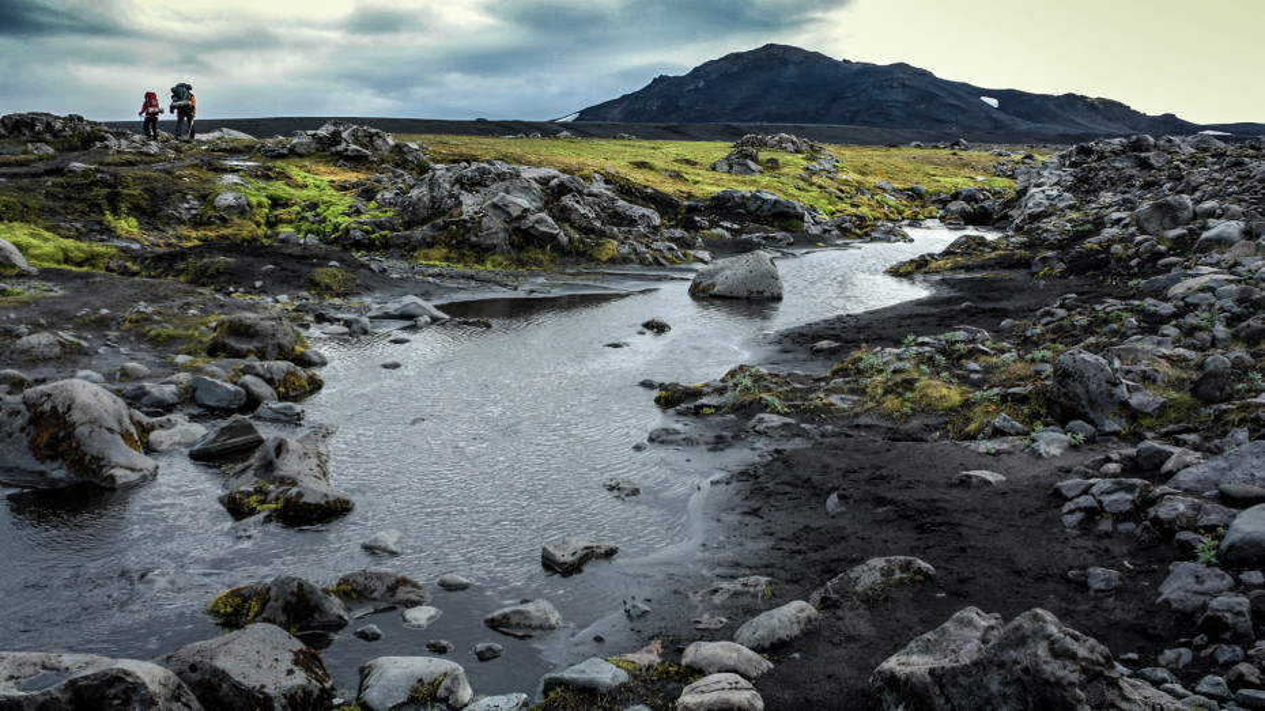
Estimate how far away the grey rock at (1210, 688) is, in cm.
496.9
